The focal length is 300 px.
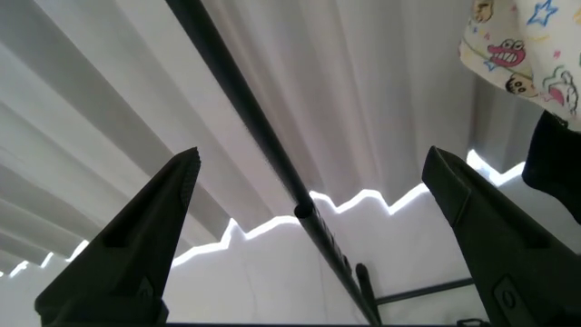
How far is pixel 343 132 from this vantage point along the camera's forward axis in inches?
36.27

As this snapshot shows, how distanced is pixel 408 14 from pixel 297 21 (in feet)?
0.789

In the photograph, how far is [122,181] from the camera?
41.43 inches

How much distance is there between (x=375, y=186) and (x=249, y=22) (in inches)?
28.46

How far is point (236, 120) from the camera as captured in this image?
830 millimetres

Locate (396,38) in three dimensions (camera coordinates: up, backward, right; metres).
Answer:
(0.289, -0.673, 0.246)

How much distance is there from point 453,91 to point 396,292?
2.149 feet

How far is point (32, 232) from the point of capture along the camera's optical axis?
1.358 metres

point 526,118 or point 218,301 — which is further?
point 218,301

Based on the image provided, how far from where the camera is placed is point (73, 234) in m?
1.396

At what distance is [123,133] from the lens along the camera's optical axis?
2.886ft

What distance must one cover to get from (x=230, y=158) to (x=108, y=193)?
535 millimetres

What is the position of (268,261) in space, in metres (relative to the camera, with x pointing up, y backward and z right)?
(-0.385, -1.170, -0.083)

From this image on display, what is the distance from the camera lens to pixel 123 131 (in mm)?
875

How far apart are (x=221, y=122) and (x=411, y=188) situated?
729mm

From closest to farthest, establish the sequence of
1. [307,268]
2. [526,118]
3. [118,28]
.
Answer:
[118,28], [526,118], [307,268]

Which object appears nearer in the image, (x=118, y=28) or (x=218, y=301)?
(x=118, y=28)

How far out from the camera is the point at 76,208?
3.970ft

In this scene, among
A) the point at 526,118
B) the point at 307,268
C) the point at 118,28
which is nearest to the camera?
the point at 118,28

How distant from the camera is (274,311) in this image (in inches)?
41.31

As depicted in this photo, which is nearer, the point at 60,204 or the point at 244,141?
the point at 244,141

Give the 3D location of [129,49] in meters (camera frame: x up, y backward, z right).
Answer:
(0.264, -0.670, -0.367)

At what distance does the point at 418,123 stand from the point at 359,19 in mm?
397
